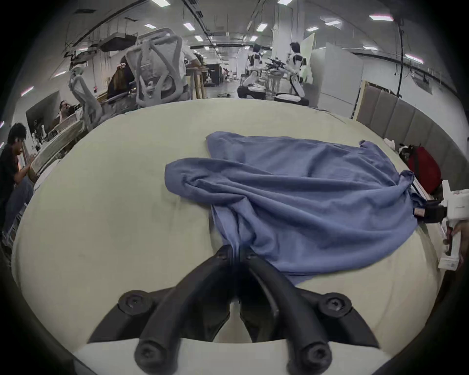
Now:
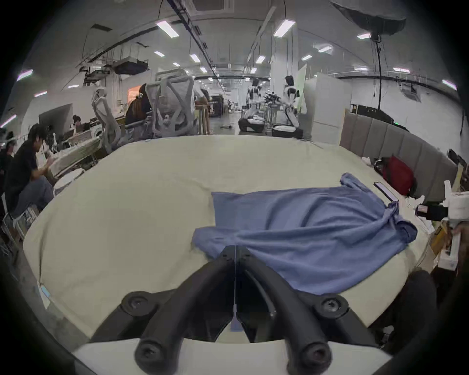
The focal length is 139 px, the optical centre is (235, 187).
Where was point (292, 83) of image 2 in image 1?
[298, 50]
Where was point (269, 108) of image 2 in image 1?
[271, 75]
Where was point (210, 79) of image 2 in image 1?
[206, 48]
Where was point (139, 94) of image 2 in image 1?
[121, 64]
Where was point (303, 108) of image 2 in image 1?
[310, 78]
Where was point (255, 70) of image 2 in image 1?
[255, 38]
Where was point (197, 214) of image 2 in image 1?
[151, 258]
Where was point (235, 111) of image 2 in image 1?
[234, 80]
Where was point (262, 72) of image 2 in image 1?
[264, 41]
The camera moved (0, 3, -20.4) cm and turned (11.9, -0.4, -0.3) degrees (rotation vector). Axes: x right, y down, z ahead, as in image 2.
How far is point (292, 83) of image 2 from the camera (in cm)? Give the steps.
In image 1: (298, 50)
Lens distortion: too large to triangulate
Depth ≈ 229.9 cm
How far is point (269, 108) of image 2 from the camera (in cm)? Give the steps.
In image 1: (271, 75)
Lens distortion: too large to triangulate
Depth ≈ 344.9 cm
